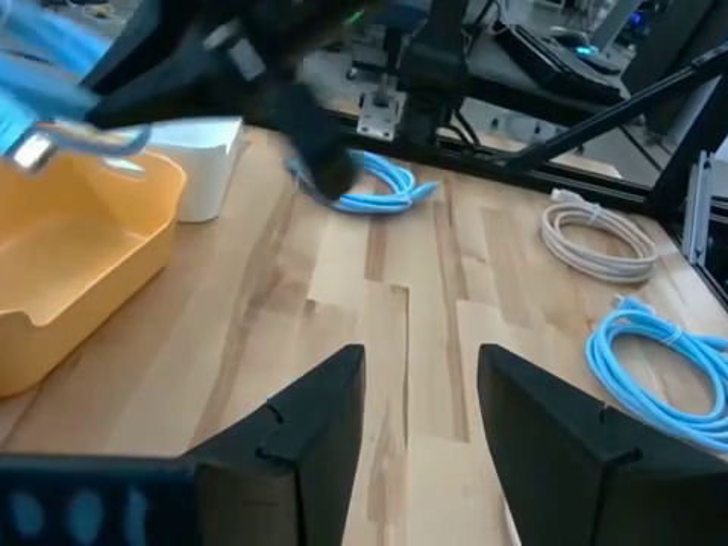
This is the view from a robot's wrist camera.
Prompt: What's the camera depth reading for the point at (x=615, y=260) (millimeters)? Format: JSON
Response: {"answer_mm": 557}

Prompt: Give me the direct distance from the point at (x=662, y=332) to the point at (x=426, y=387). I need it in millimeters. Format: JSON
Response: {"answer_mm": 258}

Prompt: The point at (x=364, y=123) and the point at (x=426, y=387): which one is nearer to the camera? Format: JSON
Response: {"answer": "point at (x=426, y=387)"}

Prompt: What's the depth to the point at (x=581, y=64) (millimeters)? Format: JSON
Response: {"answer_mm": 1079}

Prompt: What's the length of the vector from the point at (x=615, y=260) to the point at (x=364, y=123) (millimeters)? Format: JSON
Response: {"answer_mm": 379}

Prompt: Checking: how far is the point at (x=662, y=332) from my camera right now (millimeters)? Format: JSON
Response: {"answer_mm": 467}

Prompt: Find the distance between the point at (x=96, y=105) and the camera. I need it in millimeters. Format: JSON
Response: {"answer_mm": 235}

